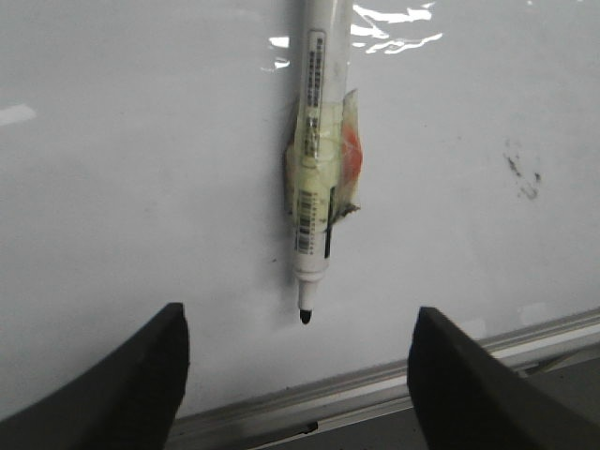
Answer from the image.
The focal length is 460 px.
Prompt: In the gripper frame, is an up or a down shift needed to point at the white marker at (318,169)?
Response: In the end effector's frame, pointing straight at the white marker at (318,169) requires the gripper to move up.

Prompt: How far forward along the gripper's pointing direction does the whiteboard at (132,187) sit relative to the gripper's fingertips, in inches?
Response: Looks like 2.7 inches.

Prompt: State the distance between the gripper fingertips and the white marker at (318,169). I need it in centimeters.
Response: The fingertips are 6.0 centimeters from the white marker at (318,169).

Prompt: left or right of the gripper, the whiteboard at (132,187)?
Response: From what I can see, left.

